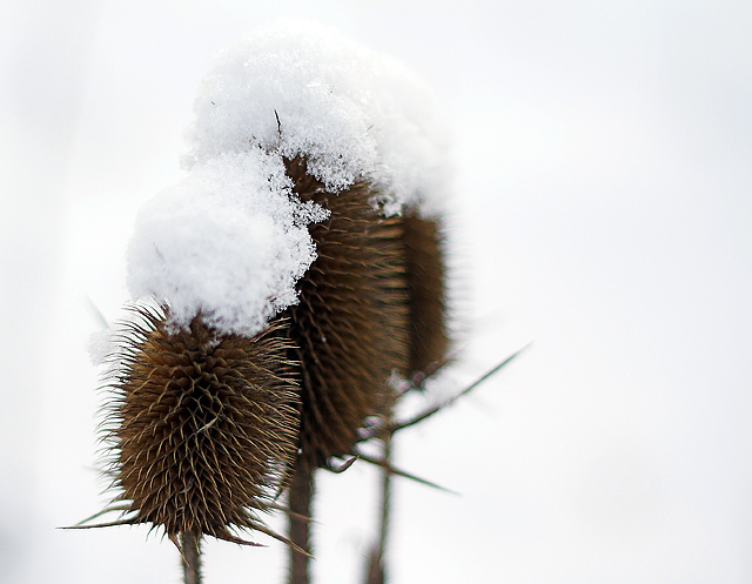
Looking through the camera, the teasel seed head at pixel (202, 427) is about 194 millimeters away.
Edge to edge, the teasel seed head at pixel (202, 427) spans 42 millimeters.
